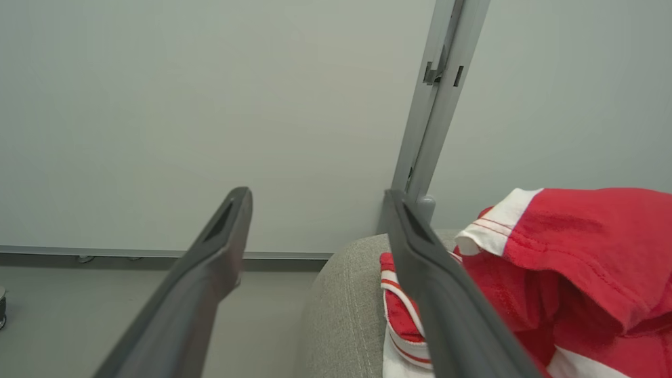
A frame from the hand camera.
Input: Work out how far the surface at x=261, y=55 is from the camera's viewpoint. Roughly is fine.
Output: 515 mm
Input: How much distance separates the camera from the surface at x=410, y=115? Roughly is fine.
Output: 615 mm
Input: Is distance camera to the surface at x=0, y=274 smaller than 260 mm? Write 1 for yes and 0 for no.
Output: 0
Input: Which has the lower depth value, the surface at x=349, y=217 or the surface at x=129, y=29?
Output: the surface at x=129, y=29
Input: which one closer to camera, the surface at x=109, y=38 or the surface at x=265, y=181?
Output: the surface at x=109, y=38
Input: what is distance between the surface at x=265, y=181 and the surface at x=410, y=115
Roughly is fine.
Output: 299 mm
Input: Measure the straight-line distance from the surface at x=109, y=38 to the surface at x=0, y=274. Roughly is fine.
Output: 603 mm
